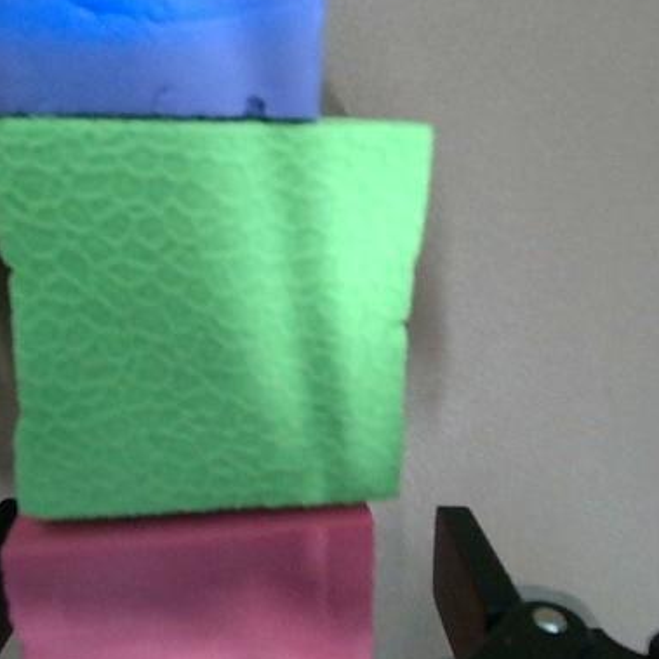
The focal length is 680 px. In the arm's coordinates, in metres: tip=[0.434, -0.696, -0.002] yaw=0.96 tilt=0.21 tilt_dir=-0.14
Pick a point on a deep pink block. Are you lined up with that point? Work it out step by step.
Deep pink block: pixel (218, 604)
Going straight down, the gripper lands at: (236, 518)
Error right in the picture ≈ -0.004 m
Error up in the picture ≈ 0.029 m (measured in the arm's xy plane; from this camera angle, the point appears below the landing spot)
Picture right, in the arm's axes = (cos(yaw), sin(yaw)) = (cos(0.96), sin(0.96)) = (0.574, 0.819)
Picture up, in the arm's axes = (-sin(yaw), cos(yaw)) = (-0.819, 0.574)
Move = error right × picture right + error up × picture up = -0.004 × (0.574, 0.819) + 0.029 × (-0.819, 0.574) = (-0.026, 0.013) m
New position = tip + move = (0.434, -0.696) + (-0.026, 0.013) = (0.408, -0.683) m
Distance to move = √((-0.026)² + 0.013²) = 0.029 m
Lined up (within 0.02 m)? 0.029 ≥ 0.02, so no
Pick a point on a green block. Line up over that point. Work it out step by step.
Green block: pixel (214, 270)
Going straight down, the gripper lands at: (236, 518)
Error right in the picture ≈ -0.002 m
Error up in the picture ≈ 0.082 m
Picture right, in the arm's axes = (cos(yaw), sin(yaw)) = (cos(0.96), sin(0.96)) = (0.574, 0.819)
Picture up, in the arm's axes = (-sin(yaw), cos(yaw)) = (-0.819, 0.574)
Move = error right × picture right + error up × picture up = -0.002 × (0.574, 0.819) + 0.082 × (-0.819, 0.574) = (-0.068, 0.045) m
New position = tip + move = (0.434, -0.696) + (-0.068, 0.045) = (0.366, -0.651) m
Distance to move = √((-0.068)² + 0.045²) = 0.082 m
Already lined up (within 0.02 m)? 0.082 ≥ 0.02, so no
